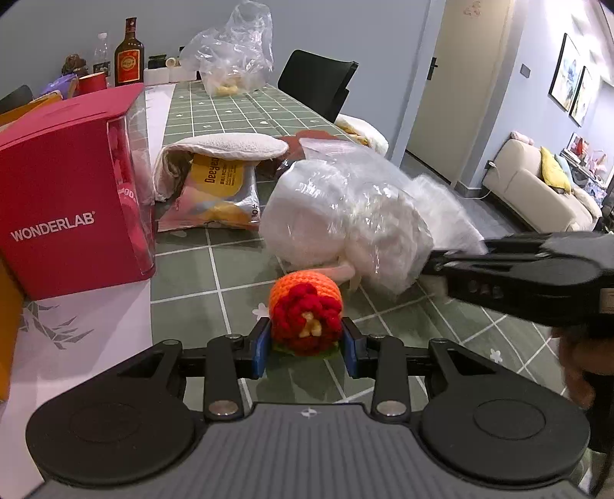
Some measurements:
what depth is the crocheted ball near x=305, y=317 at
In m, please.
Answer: 0.123 m
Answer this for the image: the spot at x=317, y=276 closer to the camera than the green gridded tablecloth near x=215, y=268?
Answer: yes
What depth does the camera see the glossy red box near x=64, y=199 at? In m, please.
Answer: 0.116 m
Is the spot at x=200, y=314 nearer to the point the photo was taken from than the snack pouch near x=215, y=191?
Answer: yes
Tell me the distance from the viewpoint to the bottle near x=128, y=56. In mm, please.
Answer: 564 mm
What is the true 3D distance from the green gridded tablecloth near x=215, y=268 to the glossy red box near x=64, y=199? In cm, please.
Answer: 11.8 cm
